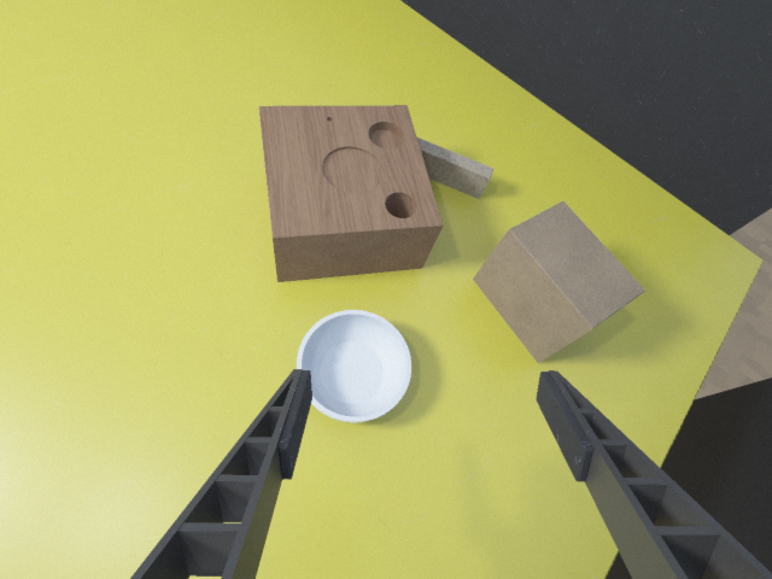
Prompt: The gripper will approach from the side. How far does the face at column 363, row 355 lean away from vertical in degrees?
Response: 90

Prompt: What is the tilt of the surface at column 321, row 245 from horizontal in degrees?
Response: 90

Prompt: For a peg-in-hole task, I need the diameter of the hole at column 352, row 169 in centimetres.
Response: 5.1

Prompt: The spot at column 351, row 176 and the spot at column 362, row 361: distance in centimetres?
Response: 15.4

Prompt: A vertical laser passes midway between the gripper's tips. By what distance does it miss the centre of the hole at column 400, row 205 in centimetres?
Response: 19.4

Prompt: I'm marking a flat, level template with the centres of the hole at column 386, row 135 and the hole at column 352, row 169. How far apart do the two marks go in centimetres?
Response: 5.2

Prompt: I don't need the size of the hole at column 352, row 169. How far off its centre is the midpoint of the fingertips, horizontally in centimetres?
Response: 22.4

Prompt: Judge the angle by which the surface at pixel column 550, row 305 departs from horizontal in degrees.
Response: 90

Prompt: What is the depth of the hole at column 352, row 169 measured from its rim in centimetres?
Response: 0.3

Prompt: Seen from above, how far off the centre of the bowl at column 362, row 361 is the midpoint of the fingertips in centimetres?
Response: 7.2

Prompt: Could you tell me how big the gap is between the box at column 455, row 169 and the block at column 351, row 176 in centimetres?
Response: 0.4

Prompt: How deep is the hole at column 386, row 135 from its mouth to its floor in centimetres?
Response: 1.0

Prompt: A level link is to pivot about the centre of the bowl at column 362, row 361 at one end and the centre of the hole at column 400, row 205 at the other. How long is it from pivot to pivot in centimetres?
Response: 12.4

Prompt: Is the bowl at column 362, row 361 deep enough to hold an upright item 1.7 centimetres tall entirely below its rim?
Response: Yes

